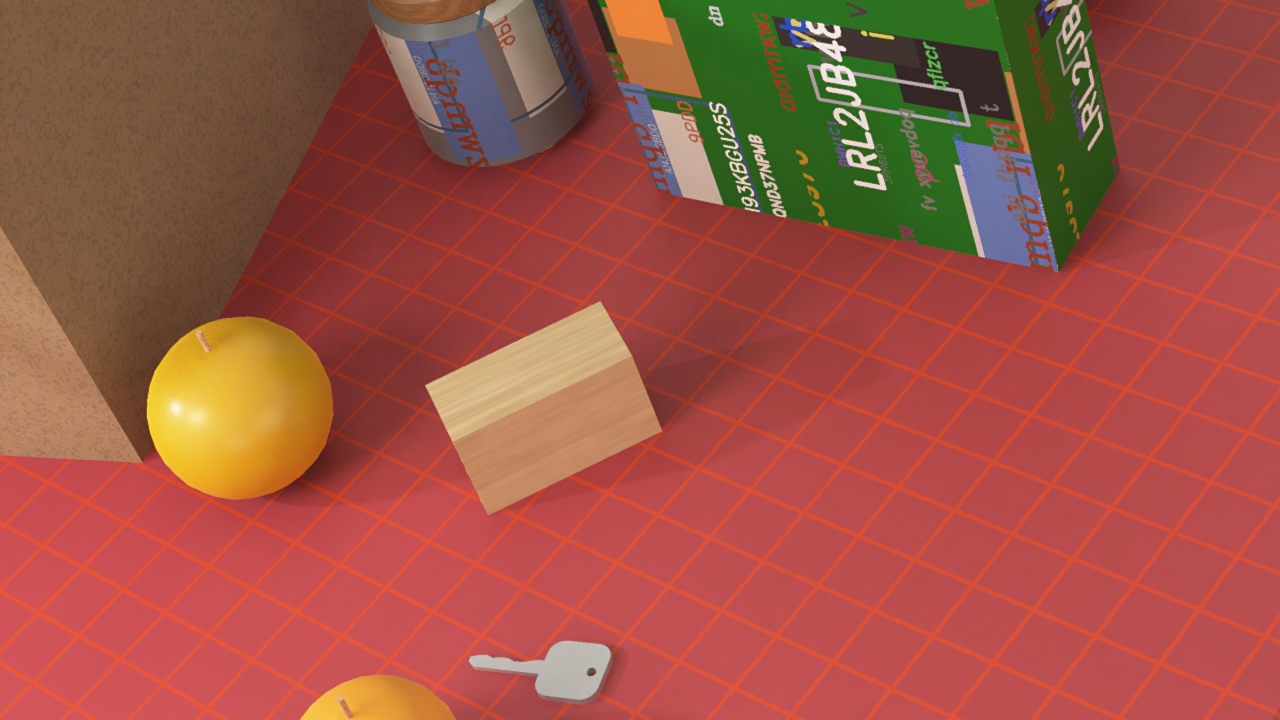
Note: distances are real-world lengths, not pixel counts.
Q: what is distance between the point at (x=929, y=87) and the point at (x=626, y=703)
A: Best guess: 0.261 metres.
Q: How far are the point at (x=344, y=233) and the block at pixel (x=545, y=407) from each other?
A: That's roughly 0.209 metres.
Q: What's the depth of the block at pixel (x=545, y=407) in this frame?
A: About 1.068 metres.
